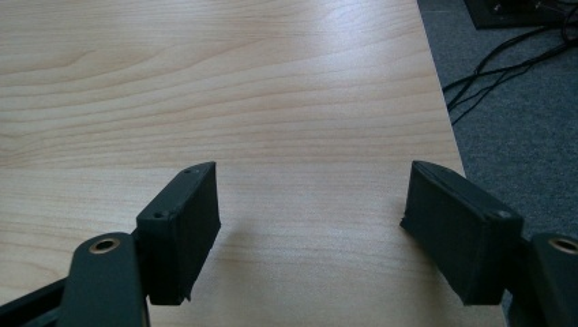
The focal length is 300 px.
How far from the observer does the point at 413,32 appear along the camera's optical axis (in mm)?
158

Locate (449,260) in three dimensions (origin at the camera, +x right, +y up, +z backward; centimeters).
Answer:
(3.9, -2.4, -7.2)

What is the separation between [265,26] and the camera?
0.176m

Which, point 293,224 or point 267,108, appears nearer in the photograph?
point 293,224

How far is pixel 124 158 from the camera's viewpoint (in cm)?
13.6

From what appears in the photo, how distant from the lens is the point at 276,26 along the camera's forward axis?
175 millimetres

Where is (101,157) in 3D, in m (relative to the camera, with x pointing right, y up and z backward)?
(-0.088, 0.003, -0.138)

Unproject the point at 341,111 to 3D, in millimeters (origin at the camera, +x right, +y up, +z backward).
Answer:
(24, 24, -136)

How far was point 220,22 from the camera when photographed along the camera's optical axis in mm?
184

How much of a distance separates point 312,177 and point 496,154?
3.161 ft

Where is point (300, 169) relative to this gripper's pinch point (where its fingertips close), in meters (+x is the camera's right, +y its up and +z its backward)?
(-0.004, 0.004, -0.010)

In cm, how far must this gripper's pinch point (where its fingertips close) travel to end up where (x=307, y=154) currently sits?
1.7

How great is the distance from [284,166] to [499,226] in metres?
0.079

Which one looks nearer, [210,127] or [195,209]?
[195,209]

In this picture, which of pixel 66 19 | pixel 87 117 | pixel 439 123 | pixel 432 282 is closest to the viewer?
pixel 432 282

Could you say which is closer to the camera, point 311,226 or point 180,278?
point 180,278

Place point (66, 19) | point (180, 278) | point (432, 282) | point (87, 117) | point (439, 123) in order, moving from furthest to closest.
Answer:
1. point (66, 19)
2. point (87, 117)
3. point (439, 123)
4. point (432, 282)
5. point (180, 278)

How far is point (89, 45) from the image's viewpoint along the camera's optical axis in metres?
0.188

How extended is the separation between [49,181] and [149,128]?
0.049 meters

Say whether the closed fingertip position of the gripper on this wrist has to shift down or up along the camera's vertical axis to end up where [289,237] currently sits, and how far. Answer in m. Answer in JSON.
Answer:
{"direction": "down", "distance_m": 0.021}

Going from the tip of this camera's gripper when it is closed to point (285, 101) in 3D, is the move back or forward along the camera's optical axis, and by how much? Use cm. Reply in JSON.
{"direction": "forward", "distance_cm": 3.1}

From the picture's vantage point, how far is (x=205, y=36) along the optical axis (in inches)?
7.02

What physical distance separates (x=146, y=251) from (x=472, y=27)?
1437mm

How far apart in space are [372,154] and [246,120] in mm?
60

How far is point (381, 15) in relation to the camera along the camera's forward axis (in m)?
0.169

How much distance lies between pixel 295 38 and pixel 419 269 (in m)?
0.132

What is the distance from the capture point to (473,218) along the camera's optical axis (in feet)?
0.211
